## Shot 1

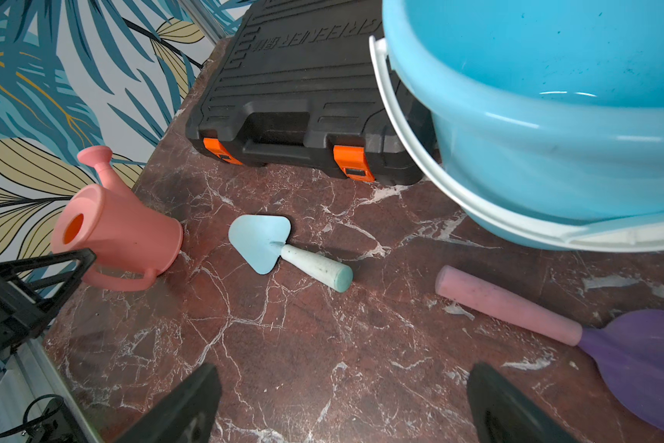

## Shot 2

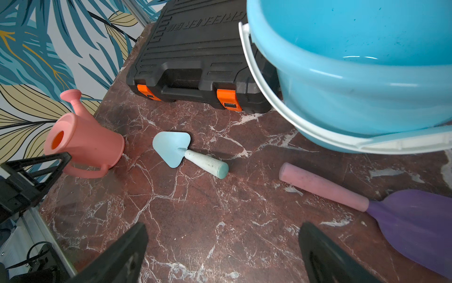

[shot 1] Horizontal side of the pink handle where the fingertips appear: left
